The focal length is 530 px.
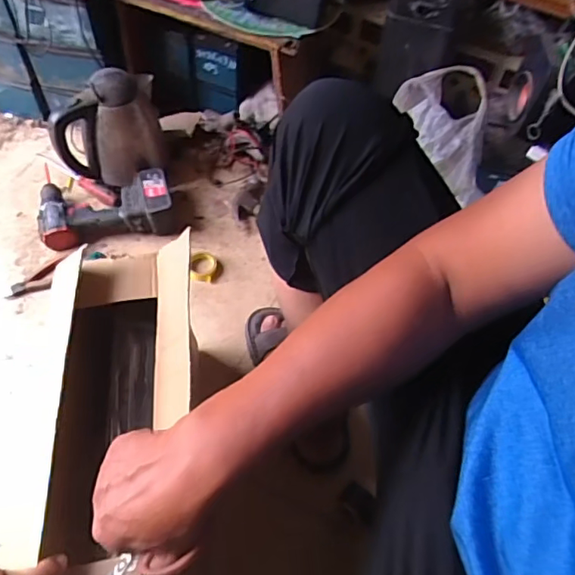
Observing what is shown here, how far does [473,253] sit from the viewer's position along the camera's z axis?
1.173 ft

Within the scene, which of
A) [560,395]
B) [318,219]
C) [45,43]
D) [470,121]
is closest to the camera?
[560,395]

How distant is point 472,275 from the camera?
36.3 cm

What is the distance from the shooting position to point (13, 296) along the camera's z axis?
36.93 inches

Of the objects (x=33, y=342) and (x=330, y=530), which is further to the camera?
(x=33, y=342)

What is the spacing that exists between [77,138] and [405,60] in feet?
2.396

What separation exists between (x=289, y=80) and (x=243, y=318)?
1.972 ft

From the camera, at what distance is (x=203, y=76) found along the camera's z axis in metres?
1.152

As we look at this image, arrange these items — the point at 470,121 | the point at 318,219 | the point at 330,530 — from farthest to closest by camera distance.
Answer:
the point at 470,121 → the point at 330,530 → the point at 318,219

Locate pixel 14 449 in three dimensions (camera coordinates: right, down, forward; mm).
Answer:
(-421, 251, 812)

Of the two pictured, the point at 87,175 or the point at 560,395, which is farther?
the point at 87,175

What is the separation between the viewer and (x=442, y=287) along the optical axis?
1.266 feet

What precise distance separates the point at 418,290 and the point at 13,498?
2.336ft

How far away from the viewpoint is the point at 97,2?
96.9 cm

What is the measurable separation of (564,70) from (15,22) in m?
0.995

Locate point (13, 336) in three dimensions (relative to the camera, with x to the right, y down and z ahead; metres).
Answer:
(-0.474, 0.084, 0.908)

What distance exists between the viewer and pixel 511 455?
345 mm

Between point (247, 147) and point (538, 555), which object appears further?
point (247, 147)

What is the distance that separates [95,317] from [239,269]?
1.315ft

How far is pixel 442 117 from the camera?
2.963 ft

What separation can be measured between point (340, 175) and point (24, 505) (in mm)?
677

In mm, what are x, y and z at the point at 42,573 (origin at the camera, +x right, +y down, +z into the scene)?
(-202, 236, 434)

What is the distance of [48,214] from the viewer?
0.979 metres
